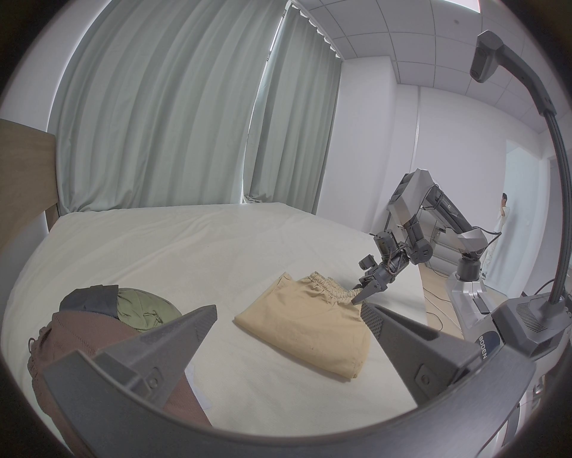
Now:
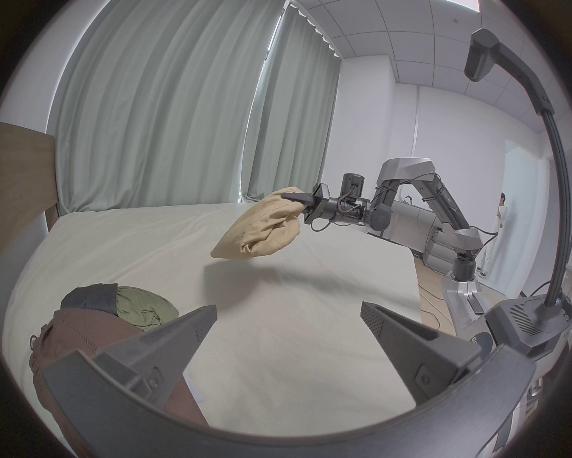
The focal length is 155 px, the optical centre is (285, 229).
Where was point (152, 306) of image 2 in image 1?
[155, 309]
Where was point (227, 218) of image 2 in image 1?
[229, 218]
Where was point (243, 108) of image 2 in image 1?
[245, 108]
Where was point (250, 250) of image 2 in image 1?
moved
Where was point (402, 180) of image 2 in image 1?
moved
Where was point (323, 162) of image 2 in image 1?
[325, 163]
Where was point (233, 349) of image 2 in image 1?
[238, 352]
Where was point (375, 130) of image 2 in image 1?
[376, 131]
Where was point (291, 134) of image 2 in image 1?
[293, 135]
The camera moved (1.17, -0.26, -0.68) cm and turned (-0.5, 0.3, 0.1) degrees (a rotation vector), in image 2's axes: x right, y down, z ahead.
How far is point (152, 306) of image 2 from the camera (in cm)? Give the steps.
Match in image 1: (155, 309)
Lens distortion: too large to triangulate
Depth by eye ≈ 22.0 cm
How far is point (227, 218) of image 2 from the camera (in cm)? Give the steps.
Match in image 1: (229, 218)
Lens distortion: small
With the camera's turn undone = (229, 218) rotated by (0.5, -0.3, -0.1) degrees = (228, 217)
Disparity in x = 228 - 227 = 1 px, too small to triangulate
Depth by eye ≈ 91.8 cm
